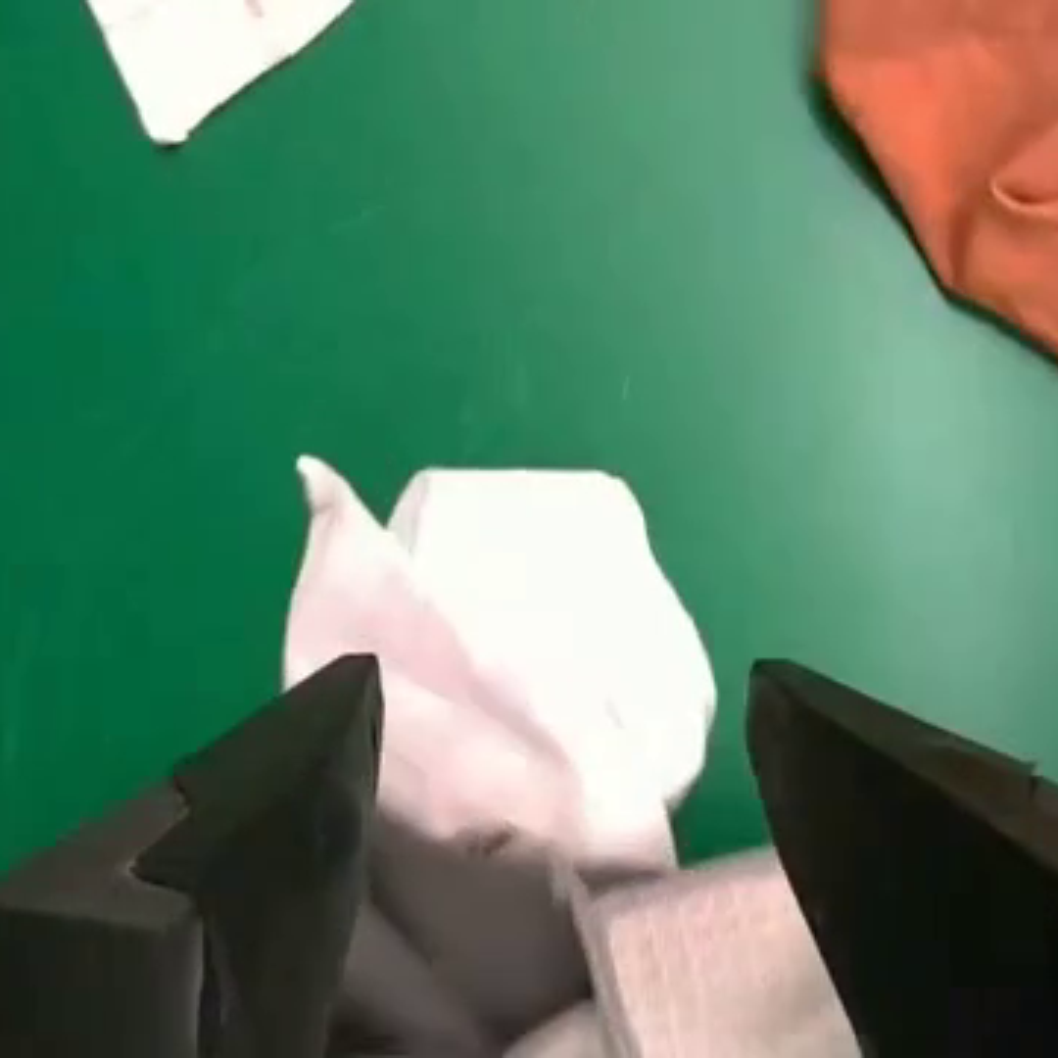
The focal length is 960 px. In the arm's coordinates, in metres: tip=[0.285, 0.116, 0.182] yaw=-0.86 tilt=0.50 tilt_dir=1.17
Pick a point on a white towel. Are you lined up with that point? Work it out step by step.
White towel: pixel (509, 662)
Going straight down, the gripper lands at: (663, 655)
Gap right in the image ≈ -0.037 m
Gap up in the image ≈ -0.001 m
Image right, in the arm's axes = (cos(yaw), sin(yaw)) = (cos(-0.86), sin(-0.86)) = (0.652, -0.758)
Image up, in the arm's axes = (-sin(yaw), cos(yaw)) = (0.758, 0.652)
Move = gap right × image right + gap up × image up = -0.037 × (0.652, -0.758) + (-0.001) × (0.758, 0.652) = (-0.025, 0.027) m
Goal = tip + move = (0.285, 0.116) + (-0.025, 0.027) = (0.260, 0.143) m
Distance to move = √((-0.025)² + 0.027²) = 0.037 m
Lined up (within 0.02 m)? 0.037 ≥ 0.02, so no
